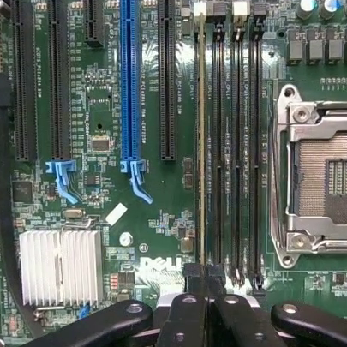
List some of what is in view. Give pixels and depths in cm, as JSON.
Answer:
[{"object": "heatsink", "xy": [62, 267], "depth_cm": 19.3}, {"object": "empty processor socket", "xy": [343, 176], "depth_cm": 18.3}]

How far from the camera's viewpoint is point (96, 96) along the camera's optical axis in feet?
0.637

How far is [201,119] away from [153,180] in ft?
0.146

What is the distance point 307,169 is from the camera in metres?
0.184

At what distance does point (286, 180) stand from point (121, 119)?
0.099 meters

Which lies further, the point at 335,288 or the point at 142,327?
the point at 335,288

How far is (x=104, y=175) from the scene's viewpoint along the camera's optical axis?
0.197 meters

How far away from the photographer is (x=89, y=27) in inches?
7.29

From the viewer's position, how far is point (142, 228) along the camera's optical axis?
0.197 meters

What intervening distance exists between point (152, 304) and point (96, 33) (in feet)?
0.516

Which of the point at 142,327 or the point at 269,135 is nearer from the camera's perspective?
the point at 142,327

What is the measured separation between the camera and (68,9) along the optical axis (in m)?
0.192

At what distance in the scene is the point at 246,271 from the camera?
190mm

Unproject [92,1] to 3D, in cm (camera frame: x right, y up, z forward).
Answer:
(-4.3, 9.3, 18.2)

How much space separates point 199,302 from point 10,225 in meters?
0.139

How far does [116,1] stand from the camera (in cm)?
19.0

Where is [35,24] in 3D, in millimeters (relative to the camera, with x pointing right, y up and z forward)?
(-79, 86, 194)
